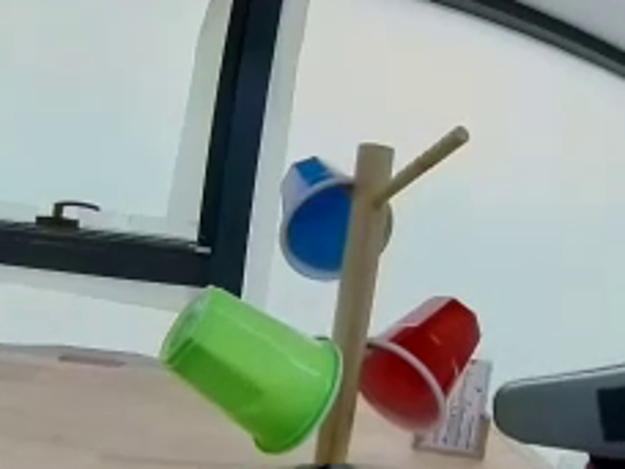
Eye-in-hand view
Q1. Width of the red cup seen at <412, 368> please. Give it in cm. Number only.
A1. 5.4

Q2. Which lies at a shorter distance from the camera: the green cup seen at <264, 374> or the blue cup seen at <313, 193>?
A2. green cup

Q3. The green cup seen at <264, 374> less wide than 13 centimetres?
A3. yes

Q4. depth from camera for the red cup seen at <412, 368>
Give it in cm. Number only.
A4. 22.7

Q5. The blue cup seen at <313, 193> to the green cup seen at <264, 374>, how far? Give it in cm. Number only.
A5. 11.0

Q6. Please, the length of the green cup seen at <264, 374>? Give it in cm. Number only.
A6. 8.6

